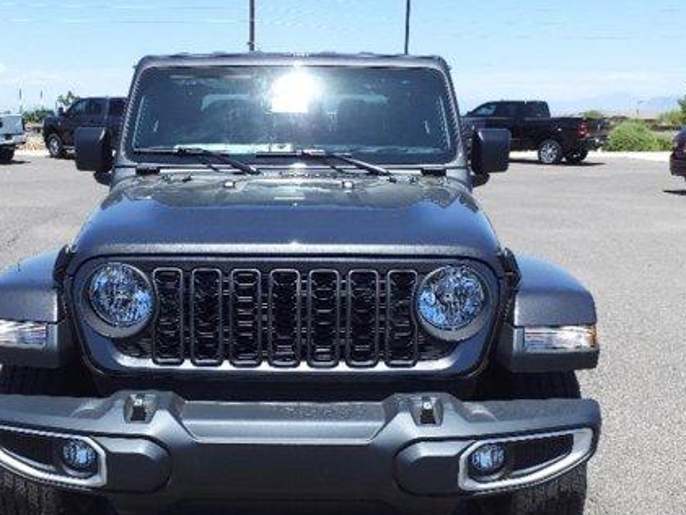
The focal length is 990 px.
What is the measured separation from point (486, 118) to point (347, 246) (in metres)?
27.1

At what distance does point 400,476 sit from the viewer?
9.48 ft

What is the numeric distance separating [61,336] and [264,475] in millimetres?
871

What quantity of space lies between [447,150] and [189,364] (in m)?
1.92

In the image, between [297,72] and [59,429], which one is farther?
[297,72]

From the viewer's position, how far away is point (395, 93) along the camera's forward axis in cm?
467

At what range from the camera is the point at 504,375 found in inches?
135

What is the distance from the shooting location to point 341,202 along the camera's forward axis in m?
3.54

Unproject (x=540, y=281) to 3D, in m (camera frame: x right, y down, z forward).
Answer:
(0.69, 0.08, 3.51)

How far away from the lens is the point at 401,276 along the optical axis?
3.16 meters

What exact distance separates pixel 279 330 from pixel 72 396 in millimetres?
799

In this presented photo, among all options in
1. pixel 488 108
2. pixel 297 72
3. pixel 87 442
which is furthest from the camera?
pixel 488 108

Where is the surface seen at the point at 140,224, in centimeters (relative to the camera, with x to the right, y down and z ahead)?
(-67, -11, 327)

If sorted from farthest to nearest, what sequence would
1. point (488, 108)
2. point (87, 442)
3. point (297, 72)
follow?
1. point (488, 108)
2. point (297, 72)
3. point (87, 442)

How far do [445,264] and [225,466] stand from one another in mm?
933

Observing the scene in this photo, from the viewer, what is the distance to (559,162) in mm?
31086

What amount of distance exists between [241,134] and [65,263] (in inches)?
57.6

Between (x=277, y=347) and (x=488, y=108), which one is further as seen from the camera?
(x=488, y=108)

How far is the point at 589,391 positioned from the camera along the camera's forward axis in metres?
6.21

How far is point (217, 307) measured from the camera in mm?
3118

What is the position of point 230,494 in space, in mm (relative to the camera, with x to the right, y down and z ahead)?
(-336, 710, 2938)

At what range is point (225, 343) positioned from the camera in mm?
3136

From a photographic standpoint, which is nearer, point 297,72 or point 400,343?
point 400,343
